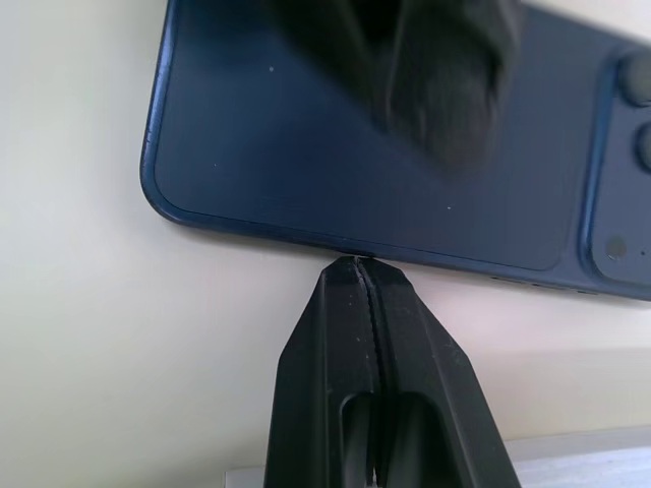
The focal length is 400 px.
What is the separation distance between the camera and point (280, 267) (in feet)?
0.33

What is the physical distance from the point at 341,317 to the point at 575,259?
0.08m

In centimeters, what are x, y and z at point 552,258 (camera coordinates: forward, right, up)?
(11.0, 6.4, -0.4)

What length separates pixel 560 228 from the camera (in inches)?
4.46

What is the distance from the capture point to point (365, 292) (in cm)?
7.5

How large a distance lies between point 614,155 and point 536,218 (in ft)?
0.12

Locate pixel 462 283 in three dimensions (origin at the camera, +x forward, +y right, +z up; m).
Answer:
(0.112, 0.040, -0.011)

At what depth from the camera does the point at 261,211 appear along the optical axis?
9.0 cm

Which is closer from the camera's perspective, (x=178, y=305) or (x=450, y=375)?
(x=450, y=375)

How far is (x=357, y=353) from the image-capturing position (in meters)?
0.06

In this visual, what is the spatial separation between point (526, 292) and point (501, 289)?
0.034 ft

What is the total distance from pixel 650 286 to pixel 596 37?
78 millimetres

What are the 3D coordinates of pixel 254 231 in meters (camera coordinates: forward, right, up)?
(0.090, -0.015, 0.003)

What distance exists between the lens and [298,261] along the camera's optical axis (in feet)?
0.33

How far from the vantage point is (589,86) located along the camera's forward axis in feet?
0.40

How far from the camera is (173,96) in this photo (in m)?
0.09

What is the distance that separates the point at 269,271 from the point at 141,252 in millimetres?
32

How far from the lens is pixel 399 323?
0.07 meters

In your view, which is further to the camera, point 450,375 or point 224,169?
point 224,169

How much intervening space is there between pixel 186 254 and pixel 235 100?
39 mm

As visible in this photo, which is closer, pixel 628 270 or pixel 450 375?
pixel 450 375
